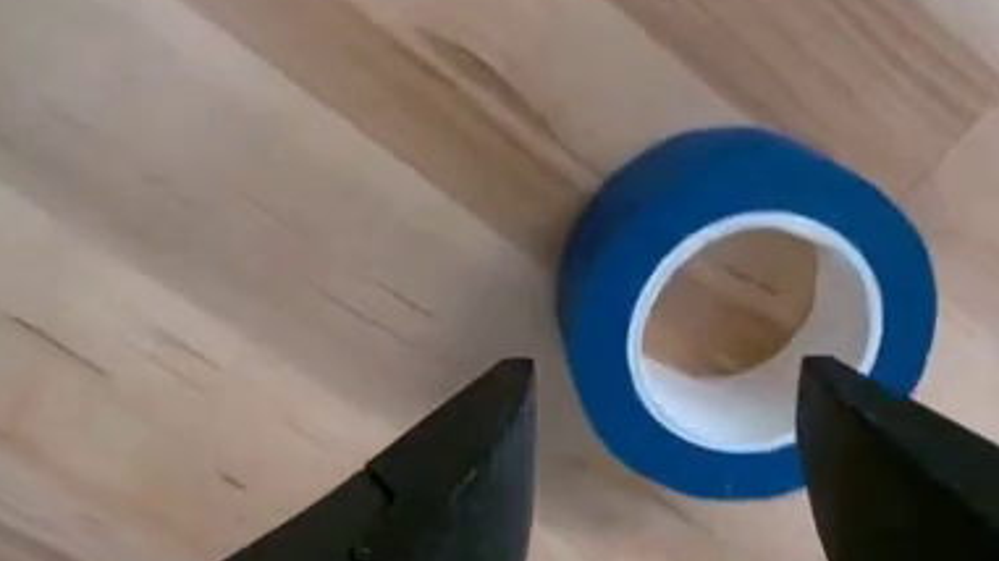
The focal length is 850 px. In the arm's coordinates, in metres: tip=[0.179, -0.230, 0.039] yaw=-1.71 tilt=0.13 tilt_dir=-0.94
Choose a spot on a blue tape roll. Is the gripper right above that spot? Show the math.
Blue tape roll: at (748, 308)
Spot straight below the gripper: (647, 320)
Gap right in the image ≈ 0.023 m
Gap up in the image ≈ -0.008 m
Image right, in the arm's axes = (cos(yaw), sin(yaw)) = (cos(-1.71), sin(-1.71)) = (-0.139, -0.990)
Image up, in the arm's axes = (-sin(yaw), cos(yaw)) = (0.990, -0.139)
Move = gap right × image right + gap up × image up = 0.023 × (-0.139, -0.990) + (-0.008) × (0.990, -0.139) = (-0.011, -0.022) m
Target = tip + move = (0.179, -0.230) + (-0.011, -0.022) = (0.168, -0.252) m
Length of the move = √((-0.011)² + (-0.022)²) = 0.025 m
Lined up (within 0.02 m)? 0.025 ≥ 0.02, so no
